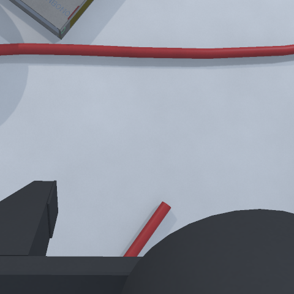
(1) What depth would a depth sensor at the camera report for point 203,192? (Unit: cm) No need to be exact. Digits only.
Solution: 21
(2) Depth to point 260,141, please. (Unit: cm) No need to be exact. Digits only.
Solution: 23
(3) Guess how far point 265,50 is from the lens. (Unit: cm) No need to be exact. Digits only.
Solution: 23
